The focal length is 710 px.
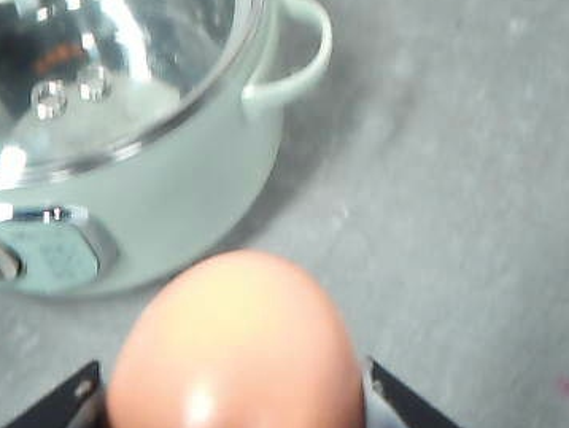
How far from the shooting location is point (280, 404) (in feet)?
0.327

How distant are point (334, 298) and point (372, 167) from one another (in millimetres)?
97

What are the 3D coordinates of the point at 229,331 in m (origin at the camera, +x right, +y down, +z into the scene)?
(-0.008, 0.017, 0.105)

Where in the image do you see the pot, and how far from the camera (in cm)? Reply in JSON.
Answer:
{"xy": [51, 101], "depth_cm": 48.8}

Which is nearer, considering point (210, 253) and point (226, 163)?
point (226, 163)

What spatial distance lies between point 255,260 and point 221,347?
0.021 m

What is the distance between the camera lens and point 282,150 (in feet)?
1.591

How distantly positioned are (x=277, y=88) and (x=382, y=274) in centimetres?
13.9

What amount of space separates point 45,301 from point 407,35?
1.036 ft

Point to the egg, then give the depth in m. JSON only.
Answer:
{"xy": [232, 411], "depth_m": 0.098}

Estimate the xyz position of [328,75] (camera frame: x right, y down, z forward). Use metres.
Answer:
(0.031, -0.098, 0.517)

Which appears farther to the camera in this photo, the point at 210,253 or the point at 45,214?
the point at 210,253

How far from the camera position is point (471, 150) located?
1.570 ft

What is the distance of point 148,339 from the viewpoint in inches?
4.32

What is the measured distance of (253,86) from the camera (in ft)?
1.176

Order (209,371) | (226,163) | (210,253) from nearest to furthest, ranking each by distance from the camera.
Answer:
(209,371) → (226,163) → (210,253)

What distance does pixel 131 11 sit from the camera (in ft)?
1.526

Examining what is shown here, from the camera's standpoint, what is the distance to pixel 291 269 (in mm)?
121

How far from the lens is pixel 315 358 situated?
4.21 inches
